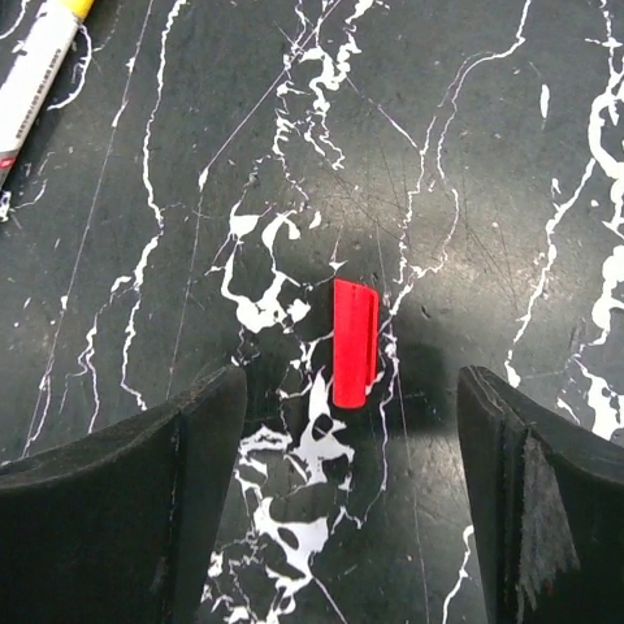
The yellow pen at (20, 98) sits 154 millimeters from the camera.
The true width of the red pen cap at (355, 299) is 14 millimeters.
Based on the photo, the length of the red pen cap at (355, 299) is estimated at 40 millimeters.
